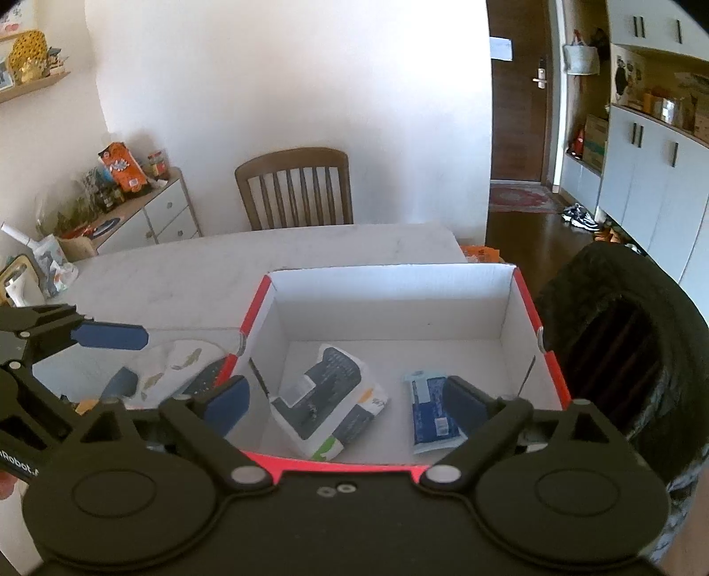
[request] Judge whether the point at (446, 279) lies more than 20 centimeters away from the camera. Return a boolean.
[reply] true
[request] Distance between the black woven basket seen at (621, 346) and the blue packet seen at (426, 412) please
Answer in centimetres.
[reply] ~48.2 centimeters
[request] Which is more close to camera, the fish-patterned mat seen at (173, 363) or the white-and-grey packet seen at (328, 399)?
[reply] the white-and-grey packet
